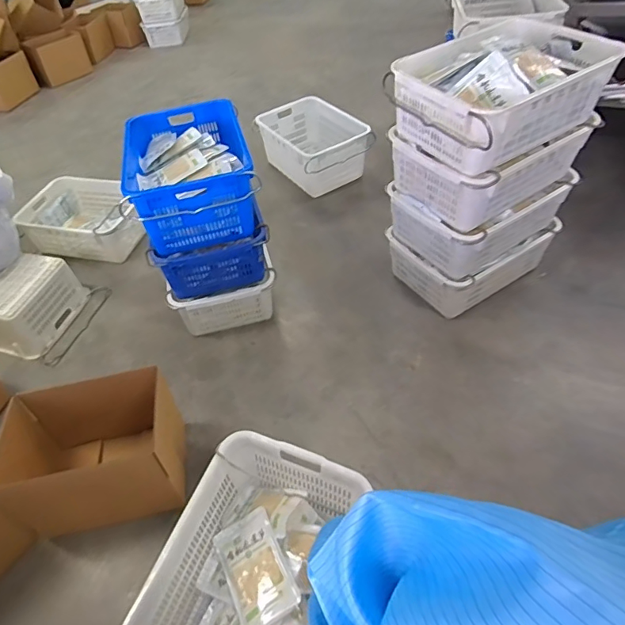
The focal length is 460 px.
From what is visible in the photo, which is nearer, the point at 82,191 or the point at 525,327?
the point at 525,327

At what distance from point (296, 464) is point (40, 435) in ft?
2.870

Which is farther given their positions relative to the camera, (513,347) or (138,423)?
(513,347)

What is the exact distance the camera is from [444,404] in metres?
1.737

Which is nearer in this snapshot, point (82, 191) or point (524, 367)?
point (524, 367)

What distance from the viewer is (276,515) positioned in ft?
4.406

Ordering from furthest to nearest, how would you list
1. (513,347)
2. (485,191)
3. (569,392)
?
(513,347), (569,392), (485,191)

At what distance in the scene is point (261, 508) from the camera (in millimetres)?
1391

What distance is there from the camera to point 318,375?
1886mm

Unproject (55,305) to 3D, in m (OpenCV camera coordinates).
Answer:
(-1.177, -0.036, 2.030)

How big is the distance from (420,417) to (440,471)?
182mm

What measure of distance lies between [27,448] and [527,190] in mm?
1923

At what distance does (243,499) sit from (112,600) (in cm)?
45.2

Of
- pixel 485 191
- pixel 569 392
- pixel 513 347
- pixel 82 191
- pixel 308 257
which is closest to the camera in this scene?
pixel 485 191

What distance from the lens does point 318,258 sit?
2239 millimetres

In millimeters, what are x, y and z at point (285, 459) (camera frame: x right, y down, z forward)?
(-80, 406, 1330)

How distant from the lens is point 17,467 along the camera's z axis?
1449 mm

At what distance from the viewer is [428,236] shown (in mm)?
1769

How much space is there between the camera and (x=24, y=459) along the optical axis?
147.0 centimetres

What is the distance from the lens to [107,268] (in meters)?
2.352

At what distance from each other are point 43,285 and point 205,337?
0.776 metres

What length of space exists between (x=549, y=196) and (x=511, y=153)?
381mm

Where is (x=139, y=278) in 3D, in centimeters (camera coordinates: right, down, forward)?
(-88.6, -17.8, 227.7)
